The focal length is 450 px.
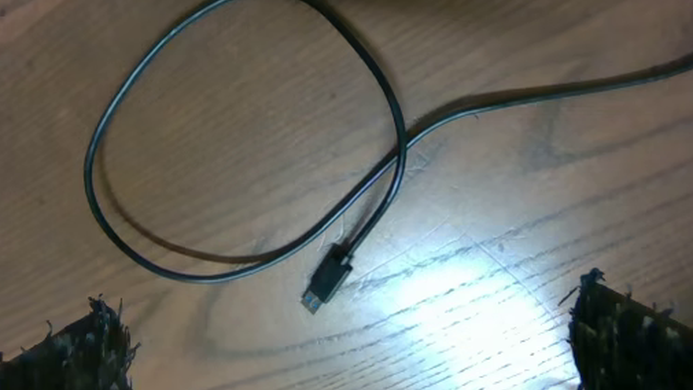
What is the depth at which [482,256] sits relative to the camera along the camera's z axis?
25.4cm

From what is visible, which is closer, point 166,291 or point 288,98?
point 288,98

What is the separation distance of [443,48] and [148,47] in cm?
16.6

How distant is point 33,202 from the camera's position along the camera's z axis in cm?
28.0

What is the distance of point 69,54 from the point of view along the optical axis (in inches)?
10.03

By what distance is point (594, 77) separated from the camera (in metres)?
0.226

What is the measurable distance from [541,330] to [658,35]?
16.7 centimetres

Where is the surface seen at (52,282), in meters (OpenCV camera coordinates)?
(-0.195, 0.058, 0.292)

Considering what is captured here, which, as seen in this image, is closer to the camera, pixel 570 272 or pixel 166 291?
pixel 570 272

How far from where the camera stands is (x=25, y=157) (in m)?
0.273

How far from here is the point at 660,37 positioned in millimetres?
218

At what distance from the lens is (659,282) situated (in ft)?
0.808

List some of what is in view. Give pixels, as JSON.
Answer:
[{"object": "black cable", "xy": [400, 135]}]

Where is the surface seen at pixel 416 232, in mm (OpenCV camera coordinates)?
(39, 21, 255)

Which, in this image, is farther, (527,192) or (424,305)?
(424,305)

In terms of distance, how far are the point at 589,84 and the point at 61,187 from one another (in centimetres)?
31.3

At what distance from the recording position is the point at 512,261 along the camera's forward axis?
0.253m

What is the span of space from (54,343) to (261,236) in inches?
7.50
